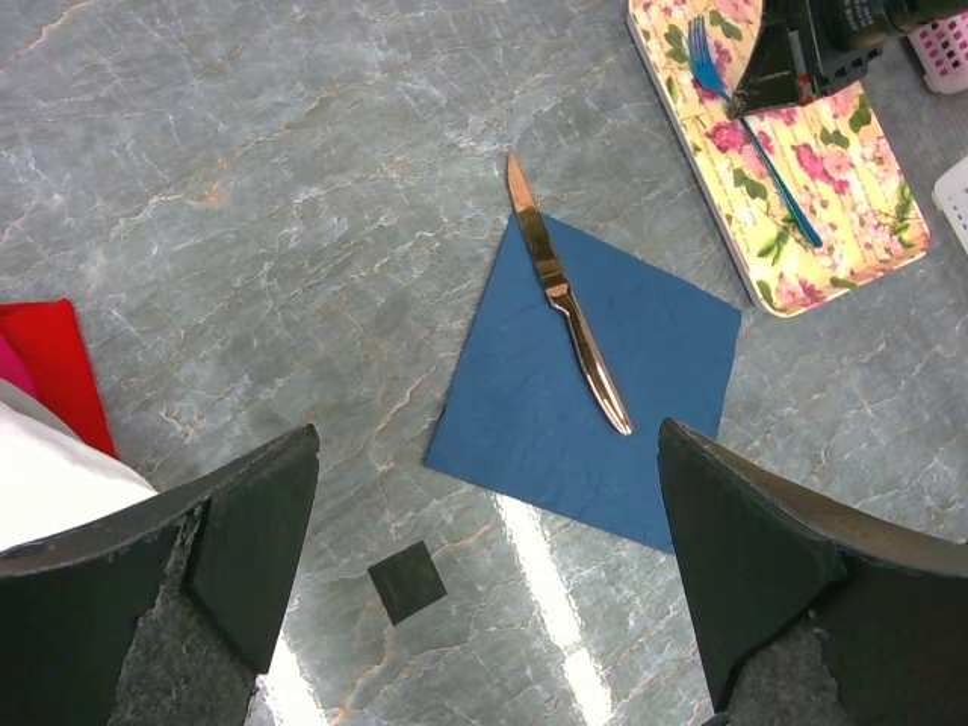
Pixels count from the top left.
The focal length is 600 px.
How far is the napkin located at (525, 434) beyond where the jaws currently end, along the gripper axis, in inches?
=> 5.3 in.
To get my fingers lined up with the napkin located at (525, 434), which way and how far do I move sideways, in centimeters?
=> Right: 2.4 cm.
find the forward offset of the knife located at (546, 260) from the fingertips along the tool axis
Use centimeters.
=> 24.5 cm.
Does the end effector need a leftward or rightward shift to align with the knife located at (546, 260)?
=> Right.
